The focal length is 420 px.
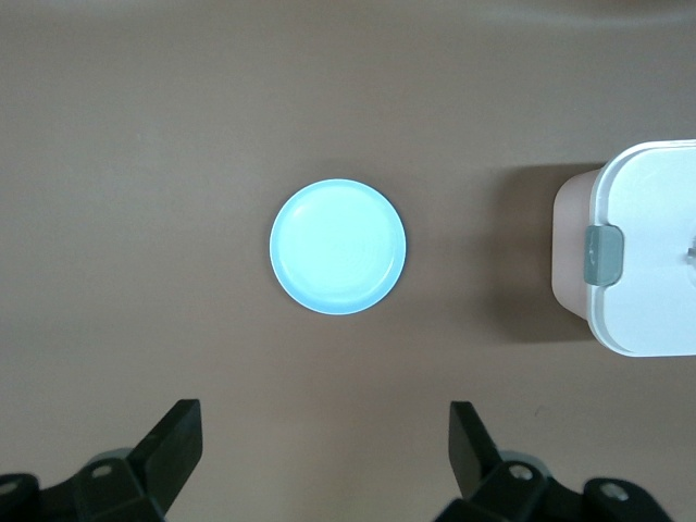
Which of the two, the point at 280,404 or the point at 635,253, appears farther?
the point at 280,404

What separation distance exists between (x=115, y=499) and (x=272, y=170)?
0.517 meters

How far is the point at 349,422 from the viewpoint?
628mm

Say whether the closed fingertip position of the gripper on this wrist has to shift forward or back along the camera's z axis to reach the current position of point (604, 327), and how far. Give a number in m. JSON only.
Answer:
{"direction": "forward", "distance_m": 0.299}

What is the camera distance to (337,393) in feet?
2.036

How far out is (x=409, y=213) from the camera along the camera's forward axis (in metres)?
0.588

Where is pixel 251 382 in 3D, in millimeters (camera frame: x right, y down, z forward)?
(-145, 170, 613)

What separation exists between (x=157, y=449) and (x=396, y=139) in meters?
0.522

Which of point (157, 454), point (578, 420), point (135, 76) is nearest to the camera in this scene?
point (157, 454)

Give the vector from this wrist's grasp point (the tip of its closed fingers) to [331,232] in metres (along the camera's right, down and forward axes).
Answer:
(-0.017, -0.108, 0.415)

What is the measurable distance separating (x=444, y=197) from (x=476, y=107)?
0.129 metres

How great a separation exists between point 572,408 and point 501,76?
0.498 m

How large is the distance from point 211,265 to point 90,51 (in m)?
0.317

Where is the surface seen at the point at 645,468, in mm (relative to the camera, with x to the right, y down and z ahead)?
(463, 319, 658)

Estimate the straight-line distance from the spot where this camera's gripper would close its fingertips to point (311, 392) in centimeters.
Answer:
47.4

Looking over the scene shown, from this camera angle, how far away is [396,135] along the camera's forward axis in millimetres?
573

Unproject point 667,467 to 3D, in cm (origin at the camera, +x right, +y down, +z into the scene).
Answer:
(49.7, 31.7, 65.9)

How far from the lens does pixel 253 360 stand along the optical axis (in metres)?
0.609

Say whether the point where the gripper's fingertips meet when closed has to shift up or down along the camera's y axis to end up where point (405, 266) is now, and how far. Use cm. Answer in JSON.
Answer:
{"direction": "up", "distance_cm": 6.0}

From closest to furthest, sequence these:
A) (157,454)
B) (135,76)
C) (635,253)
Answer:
(157,454), (635,253), (135,76)

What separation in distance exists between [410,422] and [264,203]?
385mm

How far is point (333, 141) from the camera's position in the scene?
1.874 ft

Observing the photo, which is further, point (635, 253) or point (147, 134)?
point (147, 134)

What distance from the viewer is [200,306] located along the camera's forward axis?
0.595 metres

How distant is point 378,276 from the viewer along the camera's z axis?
590mm

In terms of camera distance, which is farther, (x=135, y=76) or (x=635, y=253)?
(x=135, y=76)

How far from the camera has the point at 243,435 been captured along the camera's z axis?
625 mm
